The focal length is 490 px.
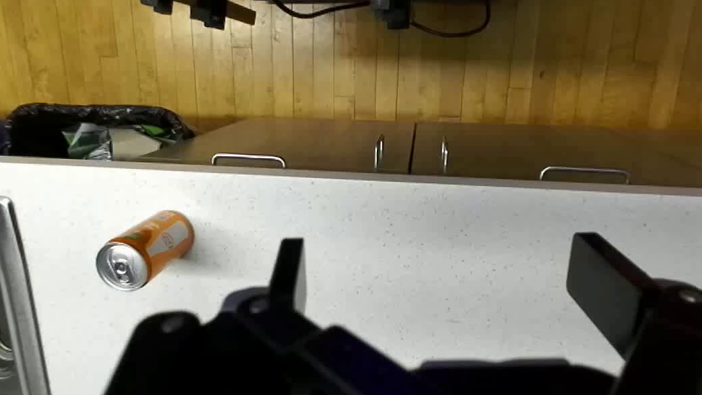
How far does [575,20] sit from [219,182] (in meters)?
1.053

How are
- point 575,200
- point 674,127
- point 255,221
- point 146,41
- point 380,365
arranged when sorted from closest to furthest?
point 380,365, point 575,200, point 255,221, point 674,127, point 146,41

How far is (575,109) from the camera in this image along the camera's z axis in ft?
4.153

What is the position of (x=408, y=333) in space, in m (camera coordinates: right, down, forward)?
(0.067, 0.157, 0.569)

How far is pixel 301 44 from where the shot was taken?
1.335m

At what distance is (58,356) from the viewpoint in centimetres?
64.2

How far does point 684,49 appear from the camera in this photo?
1.196 meters

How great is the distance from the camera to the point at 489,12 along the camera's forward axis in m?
1.247

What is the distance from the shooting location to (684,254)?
50.3cm

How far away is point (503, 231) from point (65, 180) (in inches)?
19.61

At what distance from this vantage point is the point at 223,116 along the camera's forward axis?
1.410 meters

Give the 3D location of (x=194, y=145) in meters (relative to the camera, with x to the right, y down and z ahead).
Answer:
(-0.269, -0.090, 0.848)

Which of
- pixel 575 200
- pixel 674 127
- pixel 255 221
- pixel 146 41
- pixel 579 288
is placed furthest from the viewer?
pixel 146 41

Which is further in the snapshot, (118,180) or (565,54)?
(565,54)

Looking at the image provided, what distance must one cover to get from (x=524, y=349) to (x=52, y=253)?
573 millimetres

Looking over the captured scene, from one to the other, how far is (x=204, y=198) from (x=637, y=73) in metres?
1.135

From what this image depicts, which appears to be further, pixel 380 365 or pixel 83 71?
pixel 83 71

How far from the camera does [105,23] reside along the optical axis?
1390 millimetres

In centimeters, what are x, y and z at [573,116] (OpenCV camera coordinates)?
(56.6, -20.7, 126.9)

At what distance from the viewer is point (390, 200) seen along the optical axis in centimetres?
52.8

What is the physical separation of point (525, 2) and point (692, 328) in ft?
4.233

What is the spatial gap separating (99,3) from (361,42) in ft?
2.435
